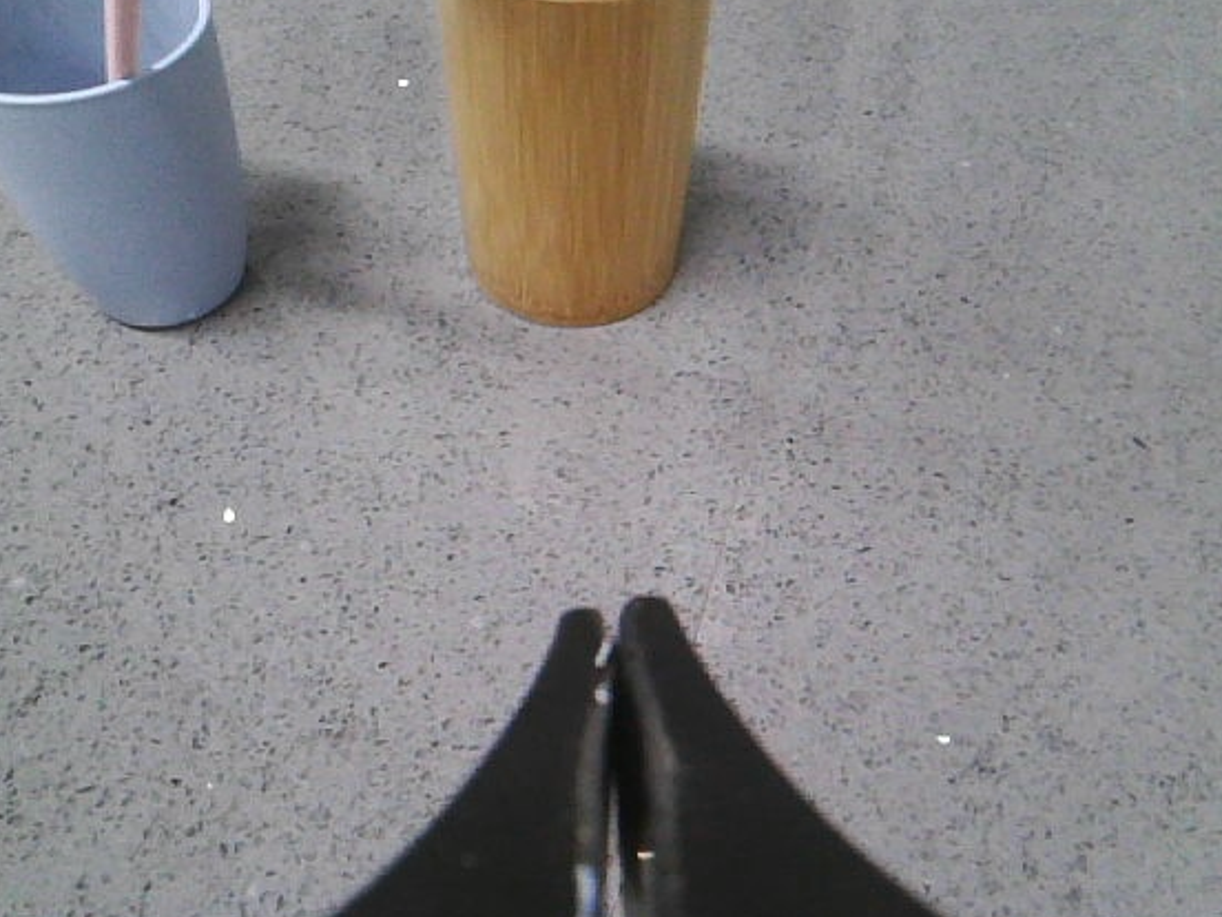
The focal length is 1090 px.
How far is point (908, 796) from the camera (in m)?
0.29
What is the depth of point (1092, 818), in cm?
28.8
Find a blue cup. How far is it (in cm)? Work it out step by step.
Position in the image: (120, 171)
Opposite edges: (9, 197), (221, 63)
Size in pixels = √((221 − 9)² + (197 − 63)²) = 251 px
Actual size ≈ 7.3 cm
Distance = focal length × actual size / size in pixels = 1090 × 7.3 / 251 = 31.7 cm
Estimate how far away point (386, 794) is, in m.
0.28
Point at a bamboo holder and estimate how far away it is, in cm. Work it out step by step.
Position in the image: (554, 180)
Opposite edges: (452, 104), (698, 104)
Size in pixels = 698 − 452 = 246 px
Actual size ≈ 7.5 cm
Distance = focal length × actual size / size in pixels = 1090 × 7.5 / 246 = 33.2 cm
